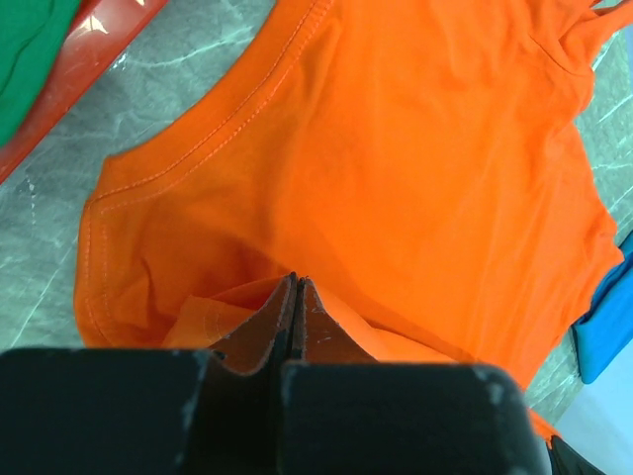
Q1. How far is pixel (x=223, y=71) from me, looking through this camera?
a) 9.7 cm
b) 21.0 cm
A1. b

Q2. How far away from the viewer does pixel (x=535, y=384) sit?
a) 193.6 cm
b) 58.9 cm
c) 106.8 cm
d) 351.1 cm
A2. b

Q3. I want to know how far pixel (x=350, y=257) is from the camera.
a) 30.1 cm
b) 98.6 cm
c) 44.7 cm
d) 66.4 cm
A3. a

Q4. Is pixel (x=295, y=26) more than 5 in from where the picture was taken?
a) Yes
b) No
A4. a

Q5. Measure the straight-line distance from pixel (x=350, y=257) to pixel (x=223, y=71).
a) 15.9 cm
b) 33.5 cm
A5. a

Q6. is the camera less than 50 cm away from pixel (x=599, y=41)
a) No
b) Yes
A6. b

